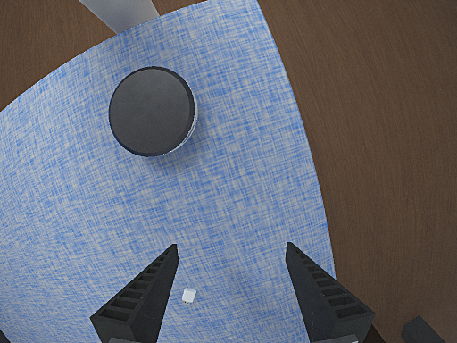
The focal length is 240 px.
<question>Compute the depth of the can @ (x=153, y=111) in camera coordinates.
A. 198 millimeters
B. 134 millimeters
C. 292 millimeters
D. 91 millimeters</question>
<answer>A</answer>
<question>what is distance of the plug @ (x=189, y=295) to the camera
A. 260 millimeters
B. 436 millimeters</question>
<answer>A</answer>
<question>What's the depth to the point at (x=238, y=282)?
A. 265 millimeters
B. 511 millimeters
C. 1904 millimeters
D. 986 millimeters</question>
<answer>A</answer>
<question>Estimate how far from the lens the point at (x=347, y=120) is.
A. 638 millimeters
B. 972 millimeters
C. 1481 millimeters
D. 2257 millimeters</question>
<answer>B</answer>
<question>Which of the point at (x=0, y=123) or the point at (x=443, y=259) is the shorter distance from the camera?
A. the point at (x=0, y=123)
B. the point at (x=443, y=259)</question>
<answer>A</answer>
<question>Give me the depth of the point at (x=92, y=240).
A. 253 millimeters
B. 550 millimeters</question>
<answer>A</answer>
